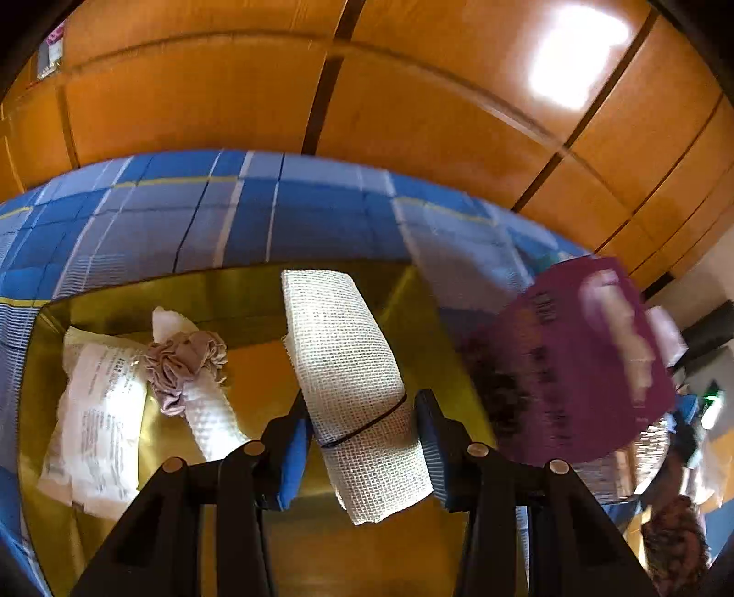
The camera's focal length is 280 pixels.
i need the depth for pixel (x=329, y=150)
(Unit: inches) Leave out the unit. 12.7
i need the depth for pixel (x=354, y=164)
(Unit: inches) Leave out the unit. 12.6
i need the depth for pixel (x=550, y=395)
(Unit: inches) Leave out the unit. 4.6
i need the depth for pixel (x=320, y=88)
(Unit: inches) Leave out the unit. 9.6
